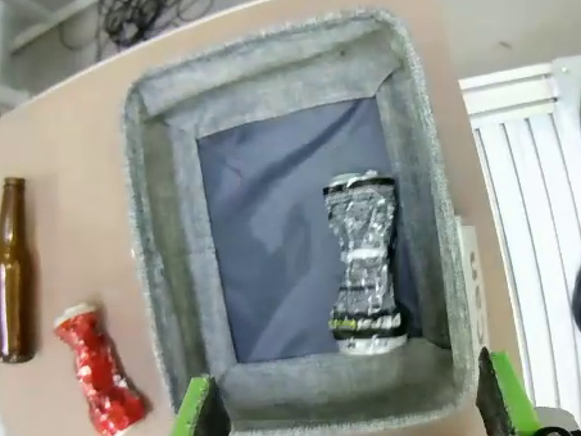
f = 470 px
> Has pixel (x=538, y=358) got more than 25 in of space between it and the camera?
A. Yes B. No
B
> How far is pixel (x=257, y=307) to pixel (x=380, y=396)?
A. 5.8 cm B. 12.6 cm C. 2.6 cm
B
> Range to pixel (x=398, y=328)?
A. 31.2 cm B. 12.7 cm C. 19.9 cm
A
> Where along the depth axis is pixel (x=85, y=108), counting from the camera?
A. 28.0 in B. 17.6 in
B
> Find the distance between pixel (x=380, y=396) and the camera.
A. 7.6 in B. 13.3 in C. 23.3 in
B
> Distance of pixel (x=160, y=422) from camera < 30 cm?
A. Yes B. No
B
